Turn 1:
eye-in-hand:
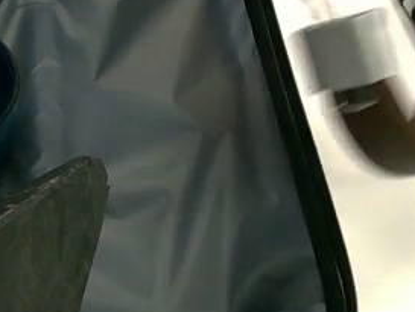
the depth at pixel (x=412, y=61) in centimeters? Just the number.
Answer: 63.1
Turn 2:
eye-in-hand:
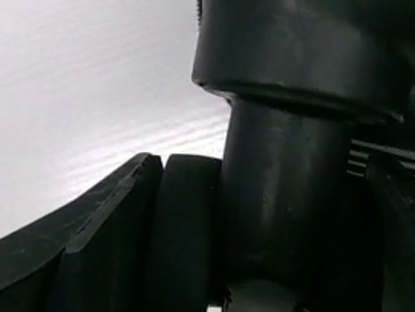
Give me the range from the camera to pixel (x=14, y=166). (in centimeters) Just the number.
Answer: 31.9
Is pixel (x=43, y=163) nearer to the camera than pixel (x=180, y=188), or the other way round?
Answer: pixel (x=180, y=188)
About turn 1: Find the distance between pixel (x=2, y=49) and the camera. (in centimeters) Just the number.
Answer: 35.7
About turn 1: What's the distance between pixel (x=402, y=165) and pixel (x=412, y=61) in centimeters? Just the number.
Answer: 40.7
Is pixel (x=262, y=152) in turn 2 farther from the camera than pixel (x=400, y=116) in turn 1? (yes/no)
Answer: No
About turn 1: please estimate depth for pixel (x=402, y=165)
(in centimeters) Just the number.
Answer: 26.4
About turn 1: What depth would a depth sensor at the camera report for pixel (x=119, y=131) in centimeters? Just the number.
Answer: 43.7
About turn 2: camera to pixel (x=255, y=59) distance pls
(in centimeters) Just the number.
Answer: 10.7
